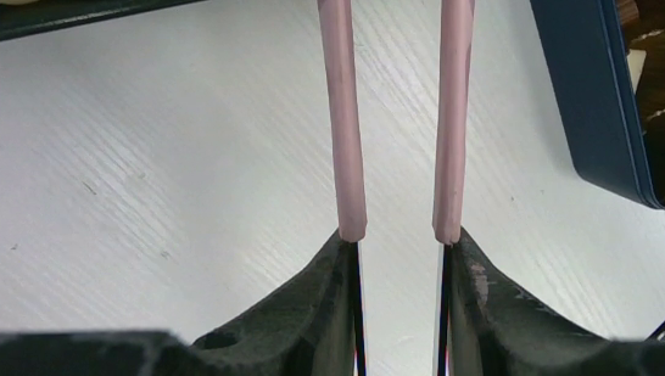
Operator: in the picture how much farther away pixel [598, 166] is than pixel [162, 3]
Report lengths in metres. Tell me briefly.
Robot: That's about 0.059 m.
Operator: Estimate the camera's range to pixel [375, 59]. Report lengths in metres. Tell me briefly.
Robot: Maybe 0.253 m.
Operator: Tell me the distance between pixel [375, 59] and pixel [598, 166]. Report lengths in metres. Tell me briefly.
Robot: Approximately 0.132 m.
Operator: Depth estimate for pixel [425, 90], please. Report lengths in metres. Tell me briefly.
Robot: I'd say 0.263 m.
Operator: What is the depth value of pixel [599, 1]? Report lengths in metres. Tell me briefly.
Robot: The camera is 0.209 m from pixel [599, 1].
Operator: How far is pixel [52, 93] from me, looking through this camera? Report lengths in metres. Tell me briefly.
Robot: I'd say 0.228 m.
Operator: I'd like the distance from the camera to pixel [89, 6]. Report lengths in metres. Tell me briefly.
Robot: Roughly 0.201 m.
